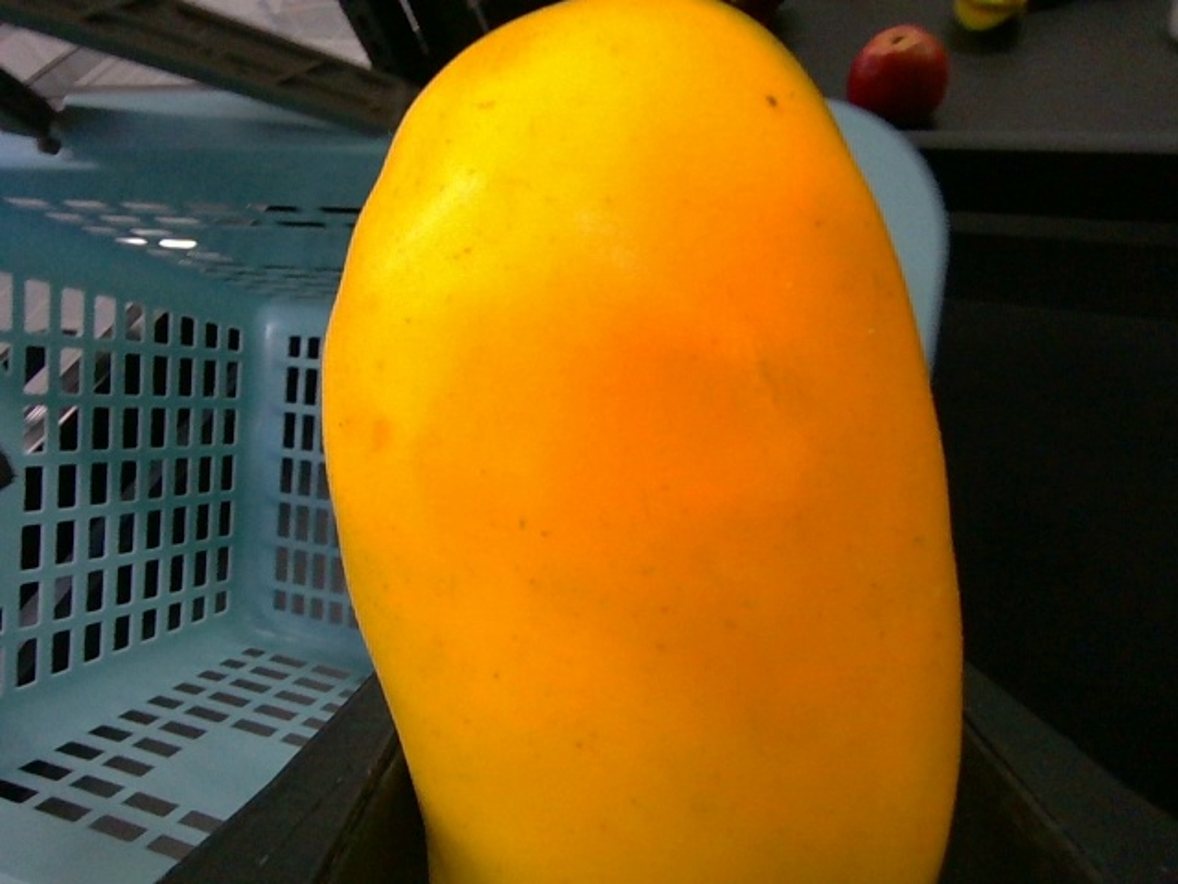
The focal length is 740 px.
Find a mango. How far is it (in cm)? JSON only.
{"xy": [635, 465], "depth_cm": 5.9}
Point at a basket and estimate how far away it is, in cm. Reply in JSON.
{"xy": [181, 645], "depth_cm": 38.2}
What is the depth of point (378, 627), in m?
0.067
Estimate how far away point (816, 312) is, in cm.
6.1
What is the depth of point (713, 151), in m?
0.061
